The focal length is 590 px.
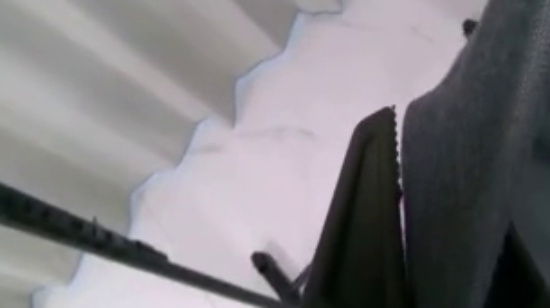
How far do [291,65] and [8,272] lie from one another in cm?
86.5

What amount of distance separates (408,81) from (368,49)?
15.9 cm

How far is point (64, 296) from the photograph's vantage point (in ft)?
5.302

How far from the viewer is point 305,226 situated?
4.326 ft

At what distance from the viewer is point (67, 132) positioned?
1.414 metres

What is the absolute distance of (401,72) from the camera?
4.473 ft

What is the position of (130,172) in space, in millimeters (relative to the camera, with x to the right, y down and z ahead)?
(-366, 46, 1590)

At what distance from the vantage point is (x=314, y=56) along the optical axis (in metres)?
1.523

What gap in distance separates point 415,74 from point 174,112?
2.068 feet

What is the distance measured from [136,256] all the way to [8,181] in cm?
65.9

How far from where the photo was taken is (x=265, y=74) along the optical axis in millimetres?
1580

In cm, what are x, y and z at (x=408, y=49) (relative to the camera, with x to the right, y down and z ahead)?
(32.4, -25.2, 138.0)

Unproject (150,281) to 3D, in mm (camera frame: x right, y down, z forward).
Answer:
(-295, 312, 1484)

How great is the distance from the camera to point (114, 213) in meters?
1.581

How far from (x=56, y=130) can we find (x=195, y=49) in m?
0.370

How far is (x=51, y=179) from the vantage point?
143.3cm

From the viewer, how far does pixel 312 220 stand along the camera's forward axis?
1309mm
